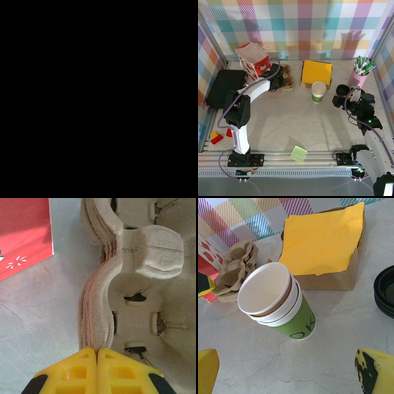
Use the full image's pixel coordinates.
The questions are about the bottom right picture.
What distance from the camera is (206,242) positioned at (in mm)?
551

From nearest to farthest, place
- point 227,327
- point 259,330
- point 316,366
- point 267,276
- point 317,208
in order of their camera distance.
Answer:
point 267,276 < point 316,366 < point 259,330 < point 227,327 < point 317,208

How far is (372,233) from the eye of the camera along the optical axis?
0.39 meters

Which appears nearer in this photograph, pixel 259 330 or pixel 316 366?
pixel 316 366

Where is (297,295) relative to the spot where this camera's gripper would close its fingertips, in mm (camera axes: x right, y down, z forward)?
(7, -36, 134)

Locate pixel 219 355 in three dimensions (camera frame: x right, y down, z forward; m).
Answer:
(-0.192, 0.149, 0.387)

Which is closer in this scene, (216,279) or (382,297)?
(382,297)

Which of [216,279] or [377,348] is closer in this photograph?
[377,348]

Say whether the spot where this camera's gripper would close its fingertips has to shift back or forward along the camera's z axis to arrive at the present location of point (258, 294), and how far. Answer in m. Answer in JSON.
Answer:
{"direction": "forward", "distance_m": 0.134}

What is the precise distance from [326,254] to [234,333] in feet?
0.98

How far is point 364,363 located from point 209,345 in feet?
1.47

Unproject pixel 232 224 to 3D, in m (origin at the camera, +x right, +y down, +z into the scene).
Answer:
(-0.261, -0.291, 0.634)

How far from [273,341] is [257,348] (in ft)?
0.14

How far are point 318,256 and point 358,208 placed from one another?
13.3 centimetres

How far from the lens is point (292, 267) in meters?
0.39

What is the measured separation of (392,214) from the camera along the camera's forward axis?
0.39 meters

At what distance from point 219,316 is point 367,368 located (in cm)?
48.0

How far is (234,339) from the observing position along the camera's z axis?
394 mm

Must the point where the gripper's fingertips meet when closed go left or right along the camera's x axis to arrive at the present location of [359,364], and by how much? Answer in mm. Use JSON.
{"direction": "right", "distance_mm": 41}

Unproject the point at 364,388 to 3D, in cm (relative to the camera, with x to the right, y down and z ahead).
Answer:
(3.6, 4.9, 8.7)

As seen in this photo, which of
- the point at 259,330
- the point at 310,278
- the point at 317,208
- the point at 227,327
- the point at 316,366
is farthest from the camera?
the point at 317,208

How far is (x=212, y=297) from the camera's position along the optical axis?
53.6 centimetres

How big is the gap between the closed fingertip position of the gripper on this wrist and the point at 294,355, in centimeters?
22.5

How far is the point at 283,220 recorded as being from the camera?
0.58 m

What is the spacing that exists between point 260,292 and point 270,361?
16.4cm

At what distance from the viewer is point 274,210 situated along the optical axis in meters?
0.55

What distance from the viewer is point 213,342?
0.42 m
